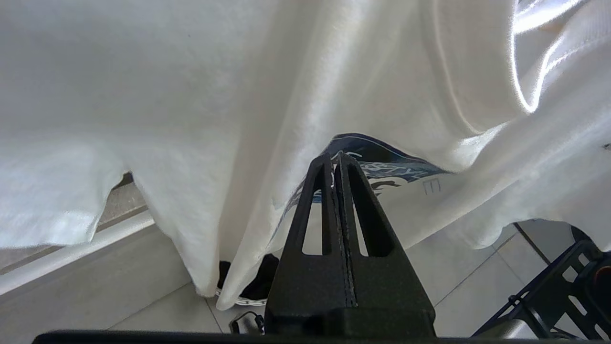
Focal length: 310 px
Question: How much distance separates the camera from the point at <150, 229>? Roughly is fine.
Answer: I'd say 1107 millimetres.

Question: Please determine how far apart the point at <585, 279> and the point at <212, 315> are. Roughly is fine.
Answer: Around 1015 millimetres.

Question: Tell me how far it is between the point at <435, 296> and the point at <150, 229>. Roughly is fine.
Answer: It's about 1081 millimetres.

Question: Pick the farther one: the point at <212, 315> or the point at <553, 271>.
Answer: The point at <212, 315> sits farther back.

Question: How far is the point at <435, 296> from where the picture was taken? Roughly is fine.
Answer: It's about 1165 millimetres away.

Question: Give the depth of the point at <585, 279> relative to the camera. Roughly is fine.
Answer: It's roughly 459 millimetres from the lens.

